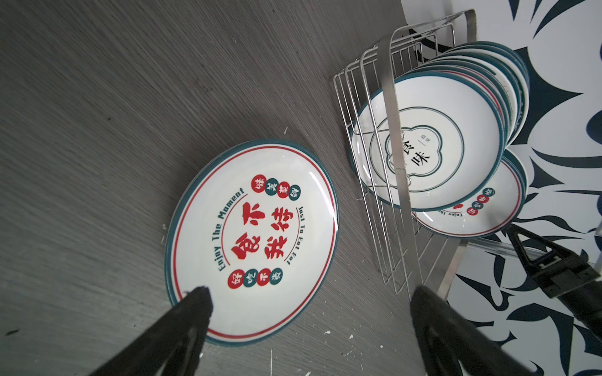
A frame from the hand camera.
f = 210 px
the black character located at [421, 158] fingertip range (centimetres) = 26.5
